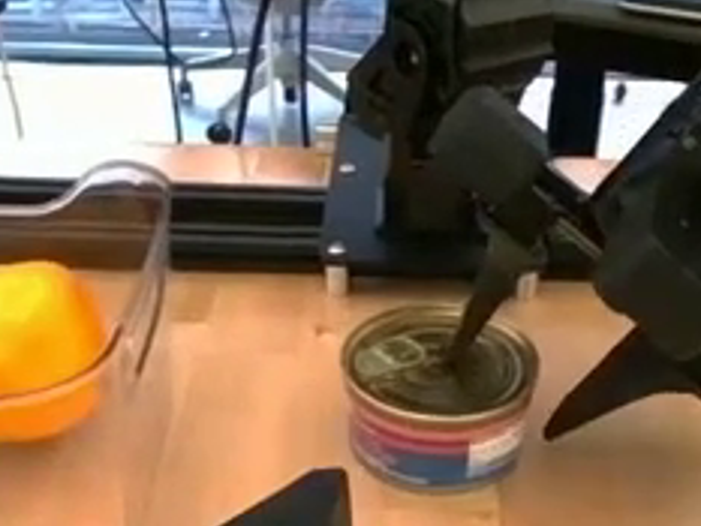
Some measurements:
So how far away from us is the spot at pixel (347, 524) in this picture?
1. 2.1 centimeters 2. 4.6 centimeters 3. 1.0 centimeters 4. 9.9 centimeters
4
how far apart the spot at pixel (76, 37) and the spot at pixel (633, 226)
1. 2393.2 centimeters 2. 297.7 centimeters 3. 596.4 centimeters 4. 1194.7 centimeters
2
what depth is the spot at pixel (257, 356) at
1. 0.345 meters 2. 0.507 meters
2
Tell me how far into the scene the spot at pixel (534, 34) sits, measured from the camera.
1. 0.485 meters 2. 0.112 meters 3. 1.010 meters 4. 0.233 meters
1
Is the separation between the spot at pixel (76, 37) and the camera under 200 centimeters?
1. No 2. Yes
1
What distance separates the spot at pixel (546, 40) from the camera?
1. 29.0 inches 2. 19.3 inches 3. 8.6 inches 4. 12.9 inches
2
